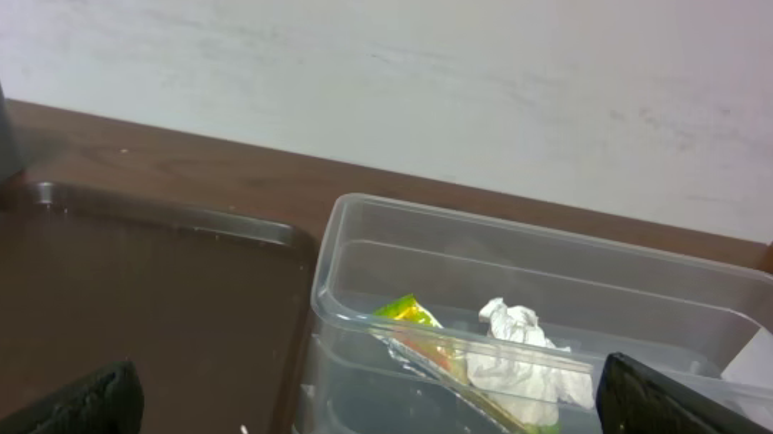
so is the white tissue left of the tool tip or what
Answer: nope
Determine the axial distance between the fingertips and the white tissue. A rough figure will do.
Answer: ~6in
